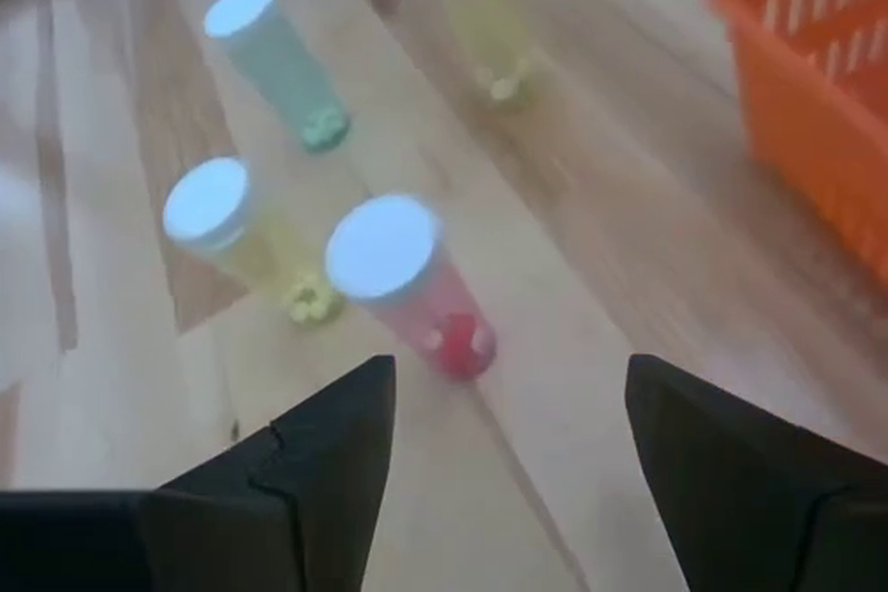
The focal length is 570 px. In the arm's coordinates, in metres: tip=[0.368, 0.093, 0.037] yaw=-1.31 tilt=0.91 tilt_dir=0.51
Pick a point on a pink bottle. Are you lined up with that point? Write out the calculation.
Pink bottle: pixel (406, 284)
Going straight down, the gripper lands at: (556, 439)
Gap right in the image ≈ -0.021 m
Gap up in the image ≈ 0.020 m
Image right, in the arm's axes = (cos(yaw), sin(yaw)) = (cos(-1.31), sin(-1.31)) = (0.258, -0.966)
Image up, in the arm's axes = (-sin(yaw), cos(yaw)) = (0.966, 0.258)
Move = gap right × image right + gap up × image up = -0.021 × (0.258, -0.966) + 0.020 × (0.966, 0.258) = (0.014, 0.025) m
Goal = tip + move = (0.368, 0.093) + (0.014, 0.025) = (0.382, 0.118) m
Distance to move = √(0.014² + 0.025²) = 0.029 m
Lined up (within 0.02 m)? 0.029 ≥ 0.02, so no
